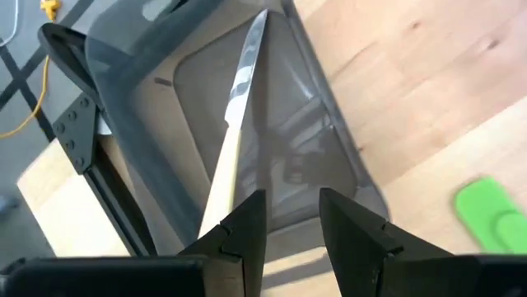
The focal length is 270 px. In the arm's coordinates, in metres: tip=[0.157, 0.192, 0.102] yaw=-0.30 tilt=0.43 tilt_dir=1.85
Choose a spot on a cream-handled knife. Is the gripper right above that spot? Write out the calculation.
Cream-handled knife: at (235, 124)
Going straight down, the gripper lands at: (312, 176)
Gap right in the picture: about -0.051 m
Gap up in the picture: about 0.040 m
Picture right, in the arm's axes = (cos(yaw), sin(yaw)) = (cos(-0.30), sin(-0.30)) = (0.955, -0.296)
Picture up, in the arm's axes = (-sin(yaw), cos(yaw)) = (0.296, 0.955)
Move = gap right * picture right + gap up * picture up = -0.051 * (0.955, -0.296) + 0.040 * (0.296, 0.955) = (-0.037, 0.053) m
Goal = tip + move = (0.157, 0.192) + (-0.037, 0.053) = (0.120, 0.245) m
Distance to move = sqrt((-0.037)^2 + 0.053^2) = 0.065 m
Lined up (within 0.02 m)? 0.065 >= 0.02, so no
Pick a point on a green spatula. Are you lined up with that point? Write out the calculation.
Green spatula: at (486, 216)
Going straight down, the gripper lands at: (312, 176)
Gap right in the picture: about 0.118 m
Gap up in the picture: about -0.025 m
Picture right, in the arm's axes = (cos(yaw), sin(yaw)) = (cos(-0.30), sin(-0.30)) = (0.955, -0.296)
Picture up, in the arm's axes = (-sin(yaw), cos(yaw)) = (0.296, 0.955)
Move = gap right * picture right + gap up * picture up = 0.118 * (0.955, -0.296) + (-0.025) * (0.296, 0.955) = (0.105, -0.059) m
Goal = tip + move = (0.157, 0.192) + (0.105, -0.059) = (0.262, 0.133) m
Distance to move = sqrt(0.105^2 + (-0.059)^2) = 0.120 m
Lined up (within 0.02 m)? 0.120 >= 0.02, so no
